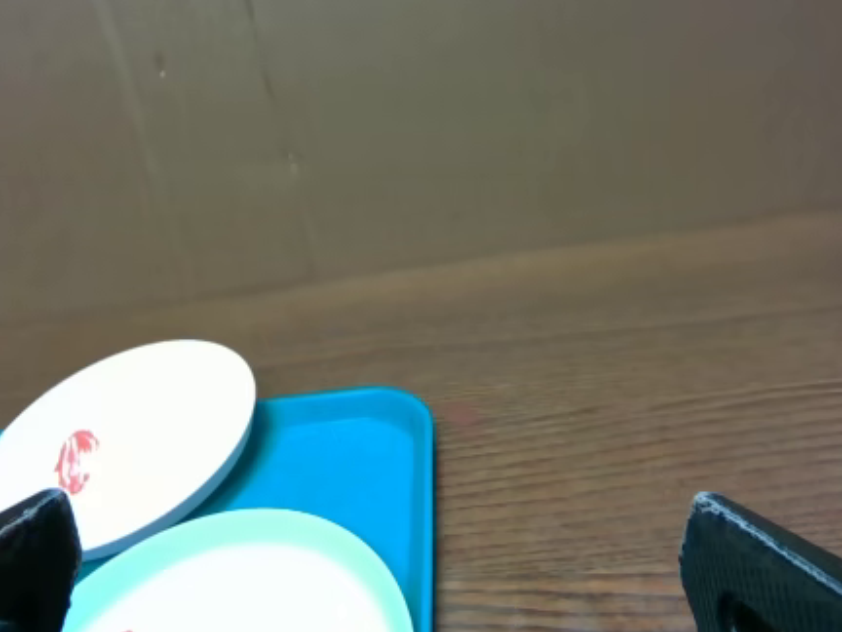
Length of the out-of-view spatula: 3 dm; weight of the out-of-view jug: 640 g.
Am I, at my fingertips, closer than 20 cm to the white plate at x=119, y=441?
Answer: no
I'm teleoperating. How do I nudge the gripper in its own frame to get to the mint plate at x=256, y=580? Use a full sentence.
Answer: In the tool frame, the mint plate at x=256, y=580 is offset from the fingertips by 6.1 cm left, 18.8 cm down and 15.4 cm forward.
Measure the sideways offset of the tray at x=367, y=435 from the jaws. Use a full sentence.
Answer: The arm's lateral step to align the jaws with the tray at x=367, y=435 is 0.8 cm left.
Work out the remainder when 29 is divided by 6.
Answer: The remainder is 5.
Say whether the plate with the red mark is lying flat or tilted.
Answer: It is tilted, with one side raised above the tray.
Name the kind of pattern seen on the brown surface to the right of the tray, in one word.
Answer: Woodgrain
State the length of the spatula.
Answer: 3 dm
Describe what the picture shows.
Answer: Two pale dishes, one with a red mark, sit in a blue tray on a brown wooden surface, with dark gripper fingers at the lower edges.
